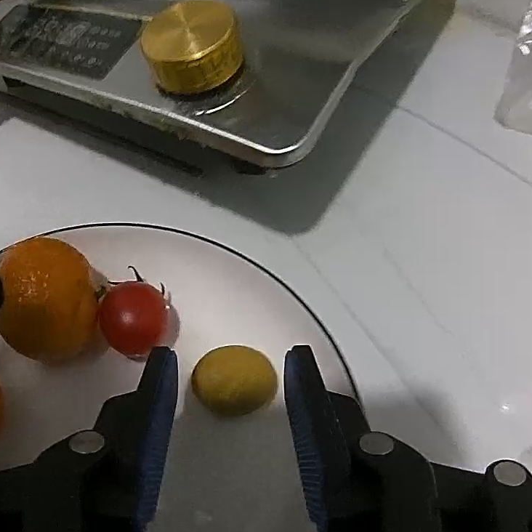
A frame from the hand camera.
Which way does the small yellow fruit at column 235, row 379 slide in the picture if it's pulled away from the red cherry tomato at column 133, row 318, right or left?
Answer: right
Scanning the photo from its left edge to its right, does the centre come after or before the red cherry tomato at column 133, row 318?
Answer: after
